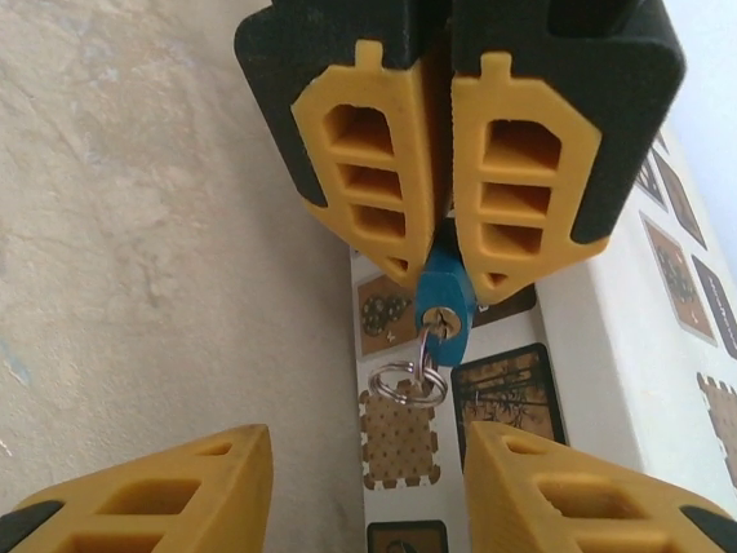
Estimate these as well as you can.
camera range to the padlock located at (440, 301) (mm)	103
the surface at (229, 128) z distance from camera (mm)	202
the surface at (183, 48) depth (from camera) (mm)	203
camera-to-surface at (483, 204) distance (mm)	83
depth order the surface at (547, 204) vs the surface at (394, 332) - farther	surface at (394, 332)
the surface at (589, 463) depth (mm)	76
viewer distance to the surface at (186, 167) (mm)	184
